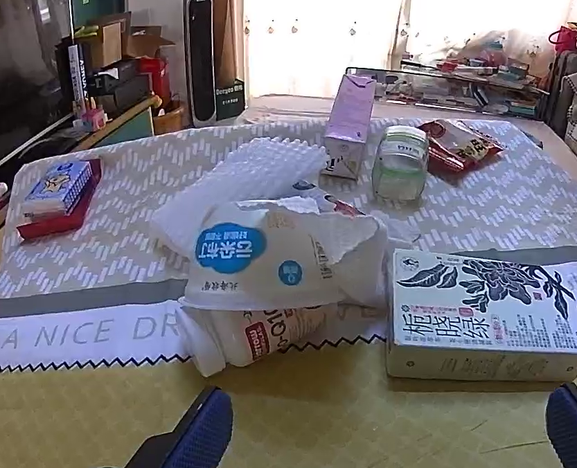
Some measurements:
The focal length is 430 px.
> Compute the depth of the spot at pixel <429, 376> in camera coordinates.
Depth: 21.4 centimetres.
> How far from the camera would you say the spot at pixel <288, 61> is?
The depth is 278.8 centimetres.
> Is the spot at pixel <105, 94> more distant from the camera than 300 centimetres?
No
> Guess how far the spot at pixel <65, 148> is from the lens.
That's 153.8 centimetres.
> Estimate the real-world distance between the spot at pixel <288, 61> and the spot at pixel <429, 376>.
I'd say 286.8 centimetres.
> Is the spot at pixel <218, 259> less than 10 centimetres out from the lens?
No
